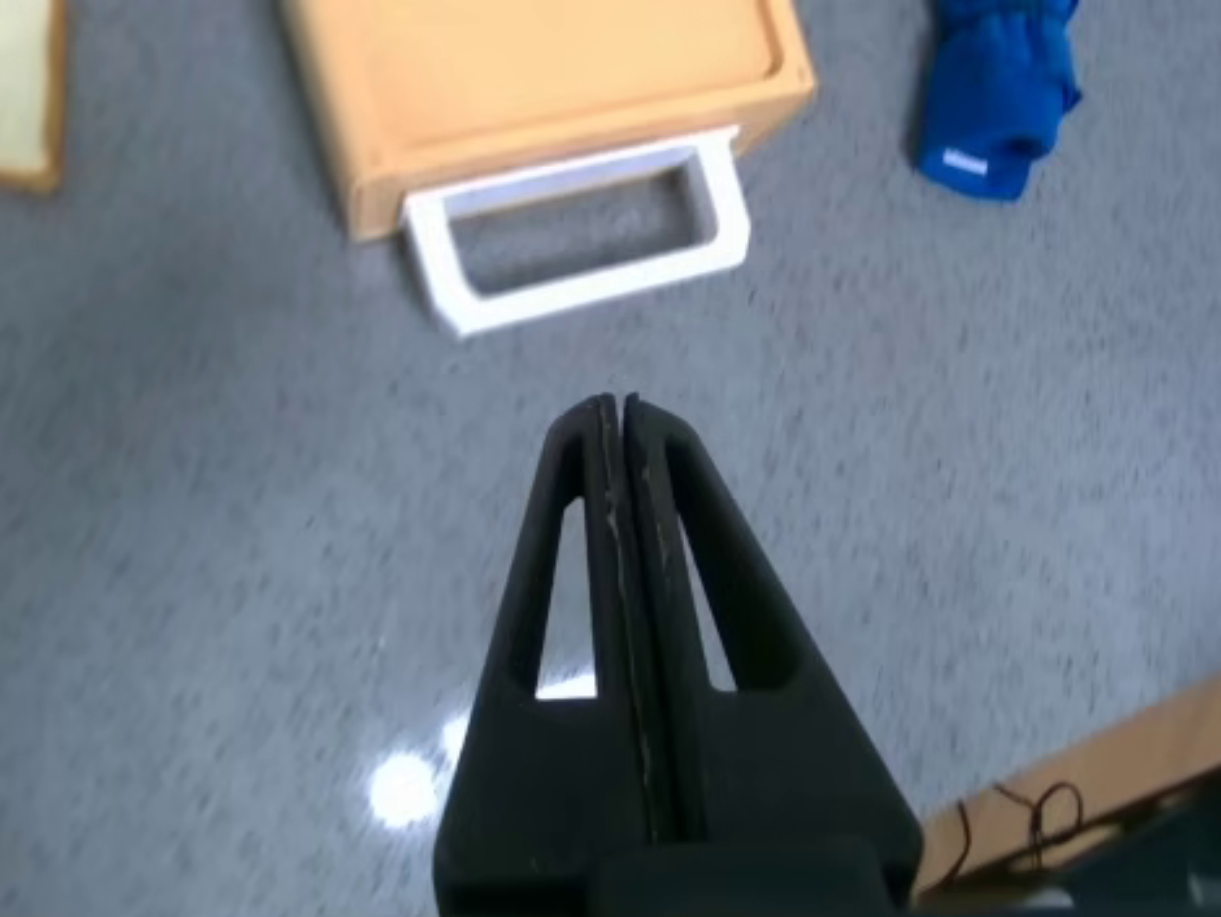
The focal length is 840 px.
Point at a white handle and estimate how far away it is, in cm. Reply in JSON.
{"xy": [474, 313], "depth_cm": 34.2}
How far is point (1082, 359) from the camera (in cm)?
46.7
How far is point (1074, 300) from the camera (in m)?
0.468
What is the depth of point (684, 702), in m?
0.076
